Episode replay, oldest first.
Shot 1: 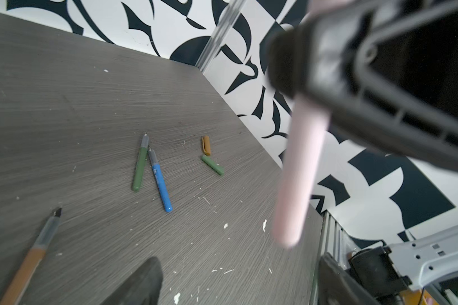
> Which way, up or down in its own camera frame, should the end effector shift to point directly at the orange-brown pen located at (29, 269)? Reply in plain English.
Go down.
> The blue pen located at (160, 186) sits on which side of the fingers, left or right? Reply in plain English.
Left.
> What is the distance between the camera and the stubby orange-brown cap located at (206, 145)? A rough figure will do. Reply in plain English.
Roughly 46 cm.
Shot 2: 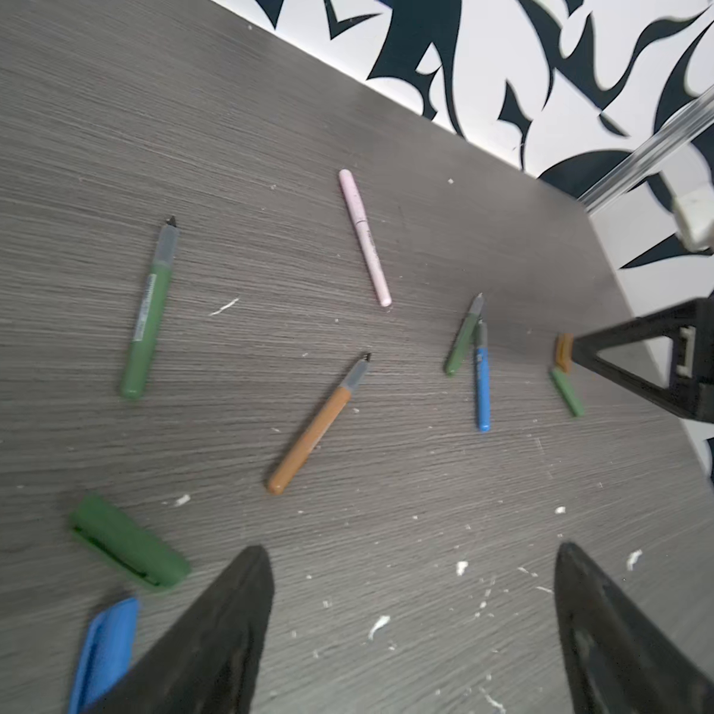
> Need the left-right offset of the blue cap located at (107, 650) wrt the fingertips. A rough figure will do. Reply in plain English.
Around 12 cm left.
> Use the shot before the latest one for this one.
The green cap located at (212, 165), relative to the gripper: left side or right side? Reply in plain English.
The green cap located at (212, 165)? left.
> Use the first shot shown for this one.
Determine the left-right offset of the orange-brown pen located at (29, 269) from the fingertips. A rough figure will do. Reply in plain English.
18 cm left, more or less.
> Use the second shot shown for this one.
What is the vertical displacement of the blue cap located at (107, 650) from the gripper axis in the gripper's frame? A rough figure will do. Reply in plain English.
About 9 cm down.
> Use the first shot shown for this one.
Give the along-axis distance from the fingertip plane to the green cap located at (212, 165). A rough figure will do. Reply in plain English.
About 32 cm along the axis.
